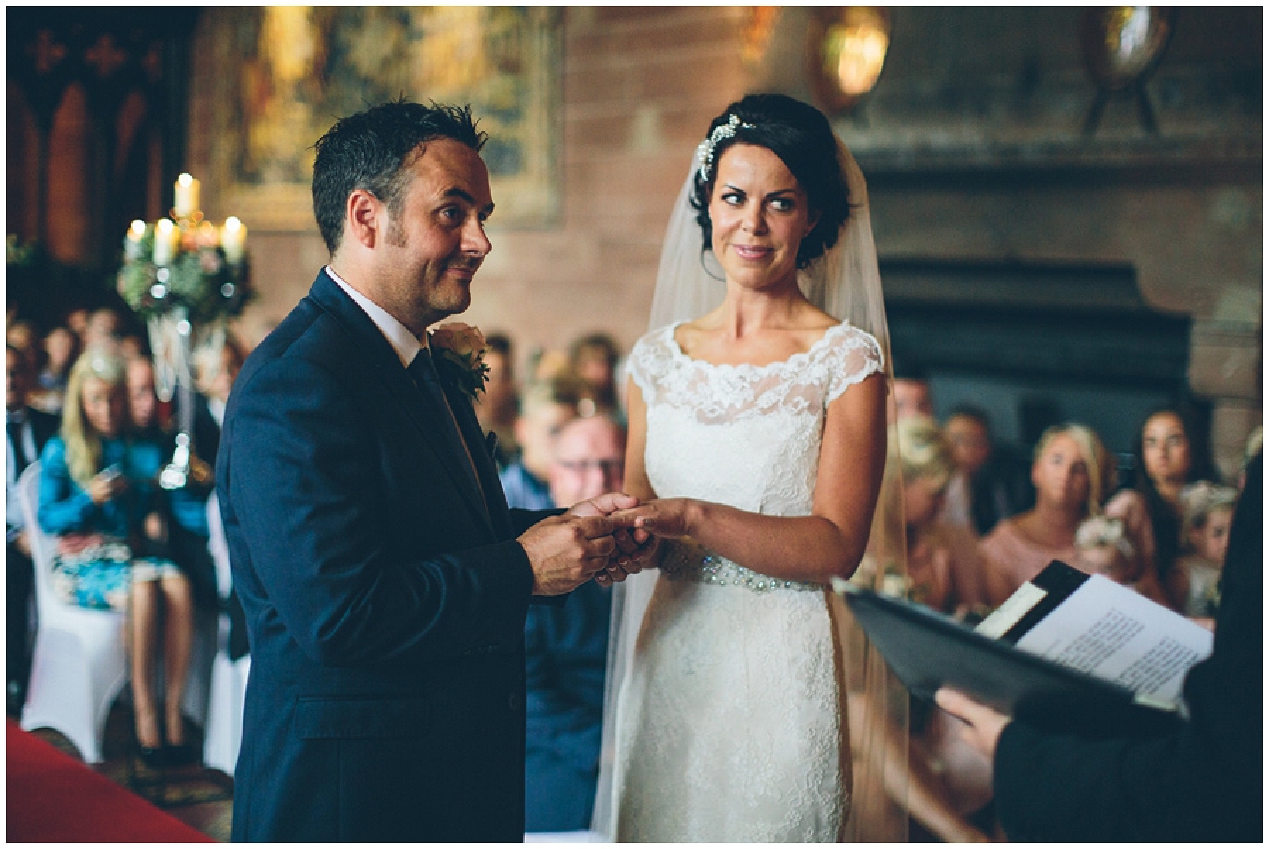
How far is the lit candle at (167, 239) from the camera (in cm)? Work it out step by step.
Endpoints: (168, 218), (163, 267)
True size ≈ 17.2 cm
Size in the image = √((168 − 163)² + (267 − 218)²) = 49 px
Focal length ≈ 1110 px
Depth = focal length × true size ÷ size in the image = 1110 × 17.2 ÷ 49 = 389.6 cm
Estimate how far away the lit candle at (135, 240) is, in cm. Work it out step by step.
Endpoints: (139, 219), (129, 260)
True size ≈ 15.1 cm
Size in the image = √((139 − 129)² + (260 − 219)²) = 42 px
Depth = focal length × true size ÷ size in the image = 1110 × 15.1 ÷ 42 = 399.1 cm
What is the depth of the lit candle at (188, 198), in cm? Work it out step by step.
Endpoints: (185, 172), (184, 218)
True size ≈ 16.6 cm
Size in the image = √((185 − 184)² + (218 − 172)²) = 46 px
Depth = focal length × true size ÷ size in the image = 1110 × 16.6 ÷ 46 = 400.6 cm
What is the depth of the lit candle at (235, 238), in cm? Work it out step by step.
Endpoints: (234, 216), (231, 265)
True size ≈ 18.1 cm
Size in the image = √((234 − 231)² + (265 − 216)²) = 49 px
Depth = focal length × true size ÷ size in the image = 1110 × 18.1 ÷ 49 = 410.0 cm
